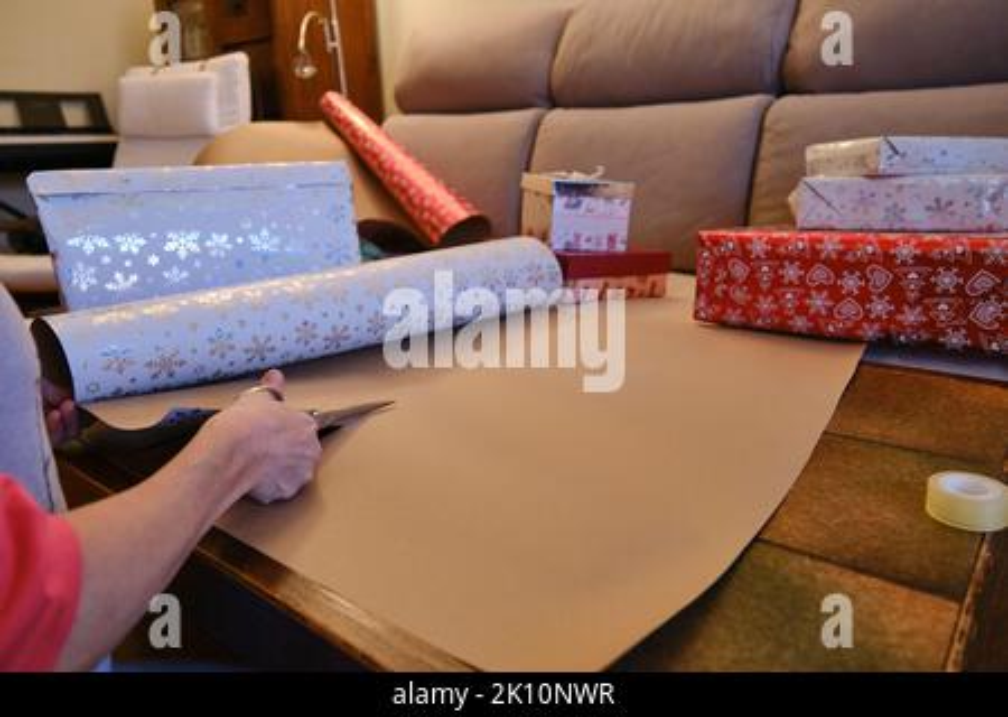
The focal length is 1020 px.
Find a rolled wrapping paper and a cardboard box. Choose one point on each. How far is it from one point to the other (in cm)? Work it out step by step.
Rolled wrapping paper: at (269, 319), depth ~ 124.2 cm
Cardboard box: at (576, 211), depth ~ 158.5 cm
Offset across the image ~ 43.9 cm
Depth offset = 158.5 - 124.2 = 34.3 cm
Distance = sqrt(offset across the image**2 + depth offset**2) = sqrt(43.9**2 + 34.3**2) = 55.7 cm
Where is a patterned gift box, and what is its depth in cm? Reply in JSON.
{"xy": [193, 227], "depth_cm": 134.1}
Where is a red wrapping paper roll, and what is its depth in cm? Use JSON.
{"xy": [406, 178], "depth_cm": 207.1}
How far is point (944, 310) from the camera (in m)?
1.23
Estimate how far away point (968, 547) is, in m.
0.85
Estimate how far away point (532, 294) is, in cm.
150.7
